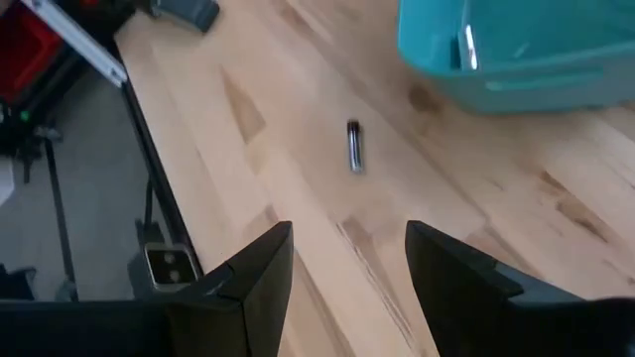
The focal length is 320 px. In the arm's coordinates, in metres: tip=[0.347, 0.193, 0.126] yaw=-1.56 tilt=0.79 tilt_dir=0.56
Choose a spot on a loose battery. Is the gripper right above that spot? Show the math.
Loose battery: at (354, 146)
Where the gripper would land: (430, 255)
Offset right in the image ≈ -0.049 m
Offset up in the image ≈ 0.088 m
Image right, in the arm's axes = (cos(yaw), sin(yaw)) = (cos(-1.56), sin(-1.56)) = (0.011, -1.000)
Image up, in the arm's axes = (-sin(yaw), cos(yaw)) = (1.000, 0.011)
Move = offset right × image right + offset up × image up = -0.049 × (0.011, -1.000) + 0.088 × (1.000, 0.011) = (0.087, 0.050) m
New position = tip + move = (0.347, 0.193) + (0.087, 0.050) = (0.434, 0.243) m
Distance to move = √(0.087² + 0.050²) = 0.100 m
Lined up (within 0.02 m)? 0.100 ≥ 0.02, so no
